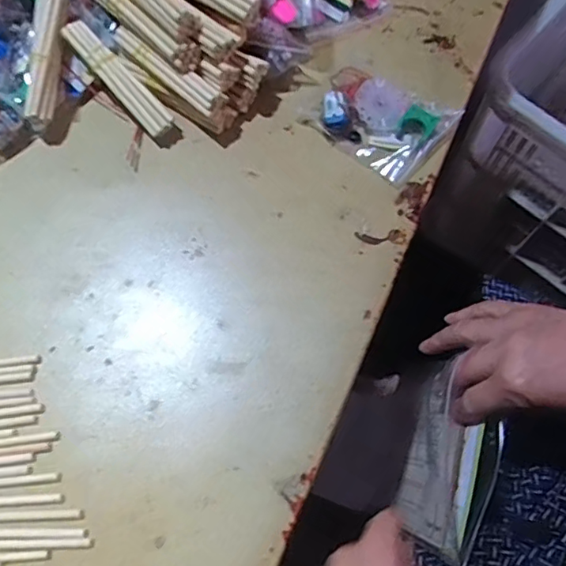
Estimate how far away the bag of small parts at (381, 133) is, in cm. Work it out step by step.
Edges: (331, 76), (438, 149)
Real span ~ 9.6 cm
Span in pixels = sqrt((438 - 331)**2 + (149 - 76)**2) = 130 px
Focal length ~ 570 px
Distance = focal length * real span / span in pixels = 570 * 9.6 / 130 = 42.1 cm
